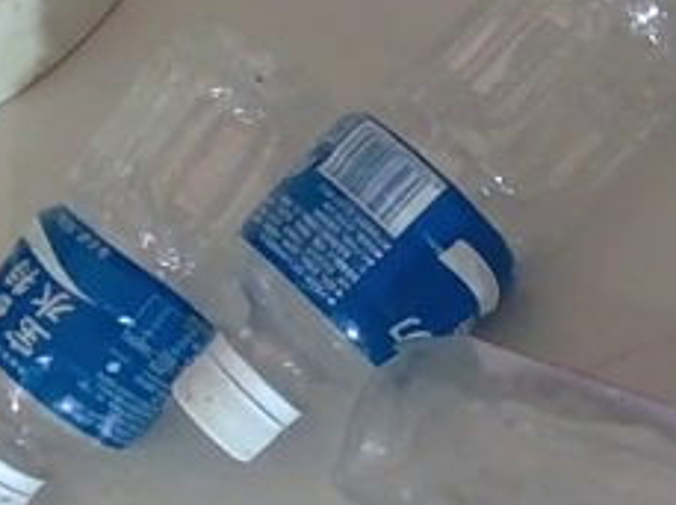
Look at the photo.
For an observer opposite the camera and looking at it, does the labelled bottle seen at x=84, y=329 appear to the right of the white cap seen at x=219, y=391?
yes
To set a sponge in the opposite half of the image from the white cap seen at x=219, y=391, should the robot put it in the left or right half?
right
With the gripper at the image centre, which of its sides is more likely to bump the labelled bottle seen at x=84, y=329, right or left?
left
